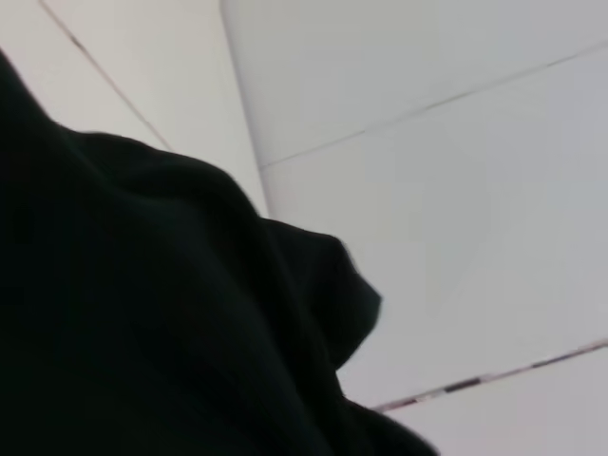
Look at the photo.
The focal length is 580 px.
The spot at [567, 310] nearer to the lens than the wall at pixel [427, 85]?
Yes.

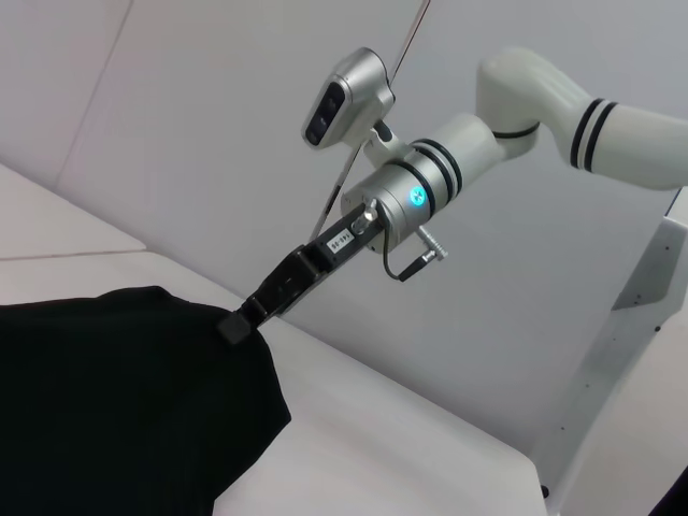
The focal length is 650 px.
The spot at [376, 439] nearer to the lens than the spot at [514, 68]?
No.

